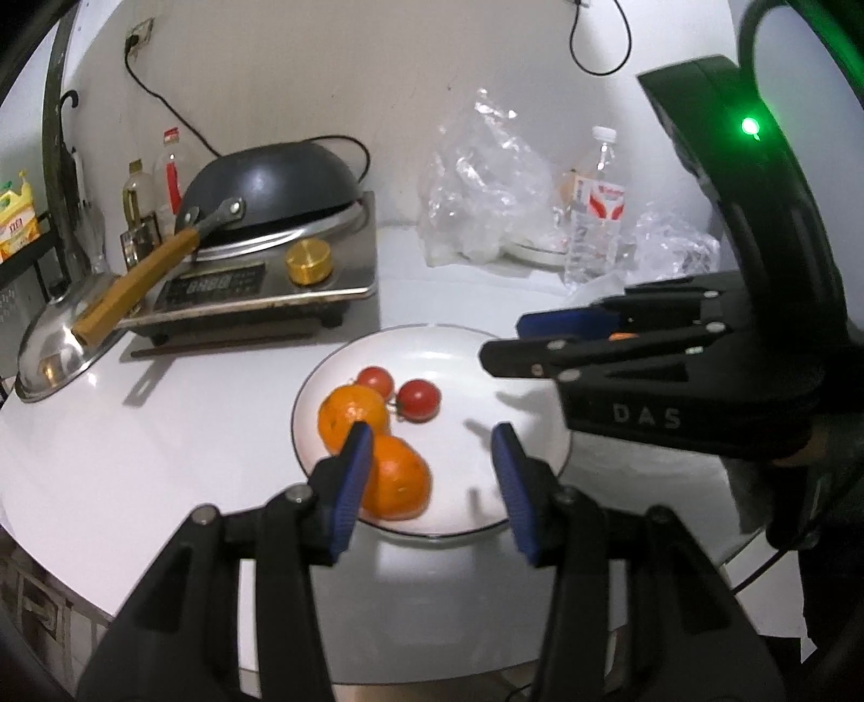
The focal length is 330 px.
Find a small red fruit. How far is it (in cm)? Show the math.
Position in the image: (418, 400)
Endpoints: (397, 396), (440, 405)
Apparent span = sqrt((440 - 397)**2 + (405 - 396)**2) = 44 px
Real span ~ 2.9 cm
Distance from the camera = focal length * real span / apparent span = 330 * 2.9 / 44 = 21.8 cm
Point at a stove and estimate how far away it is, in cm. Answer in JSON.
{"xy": [235, 293], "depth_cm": 25.4}
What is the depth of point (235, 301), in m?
0.25
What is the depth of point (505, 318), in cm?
35.4
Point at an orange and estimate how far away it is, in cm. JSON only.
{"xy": [346, 405], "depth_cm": 17.8}
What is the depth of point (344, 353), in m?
0.24
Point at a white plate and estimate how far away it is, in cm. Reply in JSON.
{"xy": [466, 503], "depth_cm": 17.1}
